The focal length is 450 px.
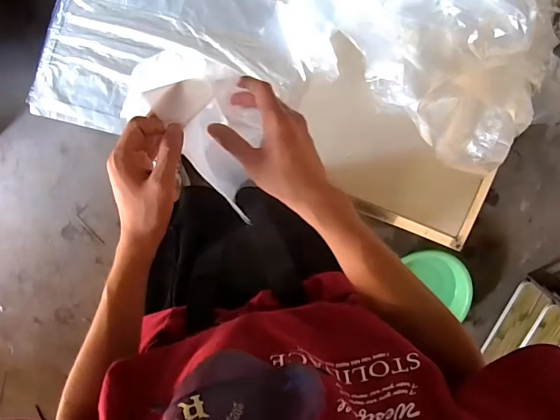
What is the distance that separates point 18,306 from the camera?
135.2 centimetres

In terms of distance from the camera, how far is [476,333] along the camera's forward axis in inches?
57.00

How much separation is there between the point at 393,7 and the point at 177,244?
44.9 cm

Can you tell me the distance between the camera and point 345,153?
0.73m

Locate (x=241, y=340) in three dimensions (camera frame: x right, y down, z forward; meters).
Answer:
(-0.030, 0.103, 0.344)

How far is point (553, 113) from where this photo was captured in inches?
25.03

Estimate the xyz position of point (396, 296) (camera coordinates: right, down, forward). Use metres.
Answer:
(0.107, 0.078, 0.399)

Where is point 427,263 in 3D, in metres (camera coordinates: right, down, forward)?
(0.485, 0.168, 1.411)

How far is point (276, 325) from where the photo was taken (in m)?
0.36

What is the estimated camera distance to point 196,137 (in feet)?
1.66

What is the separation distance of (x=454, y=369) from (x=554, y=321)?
1.16m

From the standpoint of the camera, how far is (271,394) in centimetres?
28.1

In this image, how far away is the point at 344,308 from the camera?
0.39m

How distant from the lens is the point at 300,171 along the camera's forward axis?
16.78 inches

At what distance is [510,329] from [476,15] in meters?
1.23

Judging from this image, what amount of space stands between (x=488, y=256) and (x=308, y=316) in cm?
127.6
